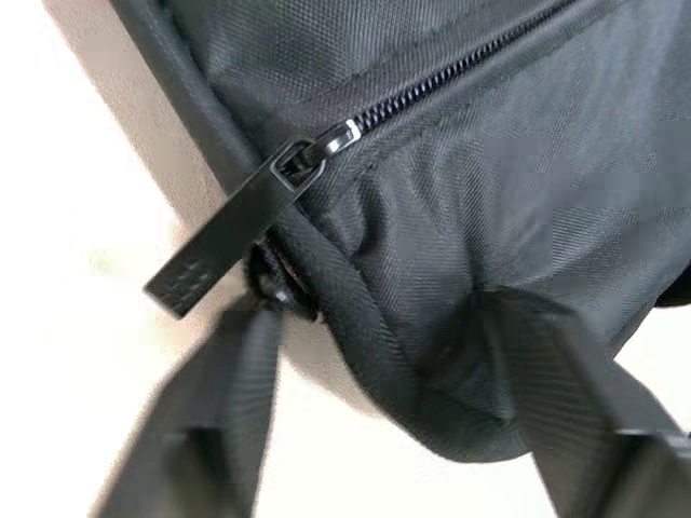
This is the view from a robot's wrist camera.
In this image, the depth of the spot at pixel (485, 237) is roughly 100 millimetres.
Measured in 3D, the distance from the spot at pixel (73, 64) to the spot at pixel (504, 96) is 101 millimetres.
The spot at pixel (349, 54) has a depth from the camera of 85 millimetres.
